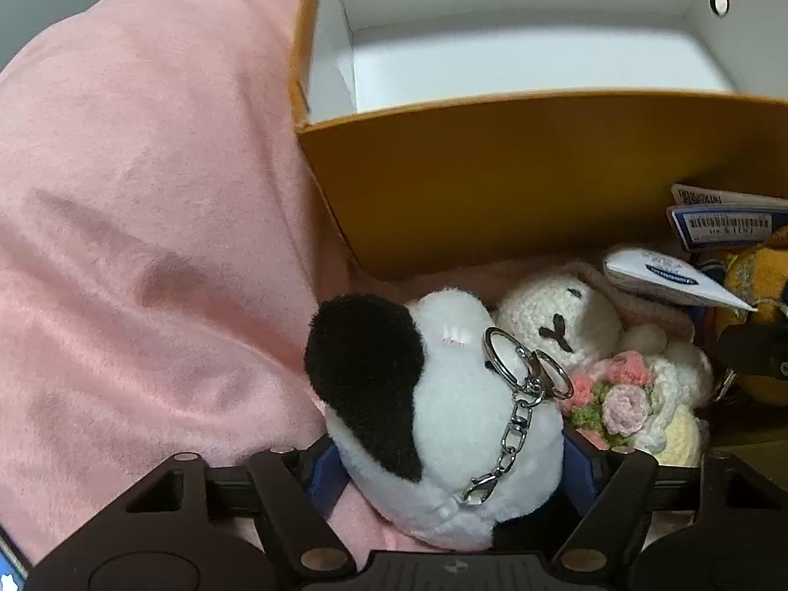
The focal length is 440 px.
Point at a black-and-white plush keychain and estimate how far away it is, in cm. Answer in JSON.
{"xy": [444, 420], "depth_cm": 11.8}
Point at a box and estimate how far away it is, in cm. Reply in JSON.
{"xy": [444, 72], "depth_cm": 27.3}
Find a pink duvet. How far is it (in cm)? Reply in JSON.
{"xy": [161, 251], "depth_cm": 11.6}
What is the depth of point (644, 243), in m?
0.245
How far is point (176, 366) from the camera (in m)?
0.117
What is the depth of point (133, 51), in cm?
11.9
